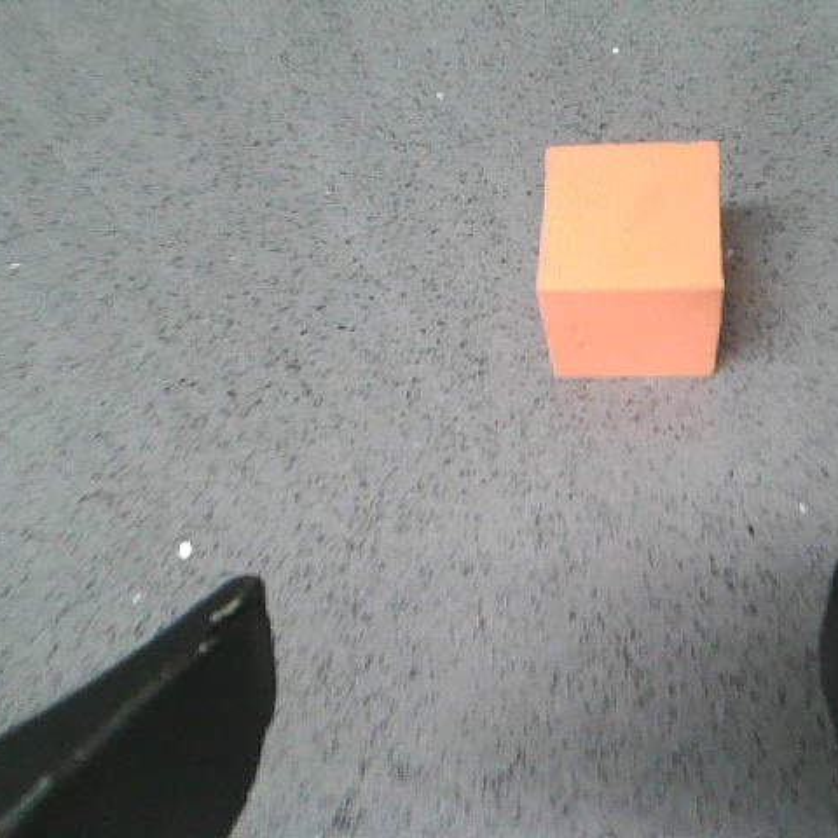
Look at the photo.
The orange cube at pixel column 629, row 261 has a width of 0.058 m.
The orange cube at pixel column 629, row 261 lies at roughly 0.275 m from the camera.
